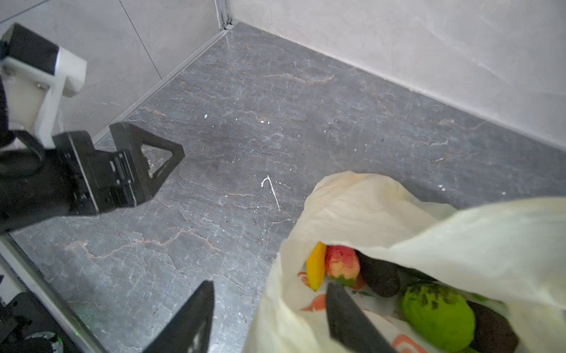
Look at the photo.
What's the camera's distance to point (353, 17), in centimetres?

The depth is 46.5 cm.

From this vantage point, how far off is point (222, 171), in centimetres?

Looks like 39.1 cm.

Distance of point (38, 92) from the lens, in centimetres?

The camera is 16.1 cm from point (38, 92).

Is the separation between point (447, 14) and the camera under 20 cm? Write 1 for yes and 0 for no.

0

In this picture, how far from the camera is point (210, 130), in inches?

The depth is 17.0 in.

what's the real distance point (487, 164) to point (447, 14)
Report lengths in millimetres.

About 282 mm.

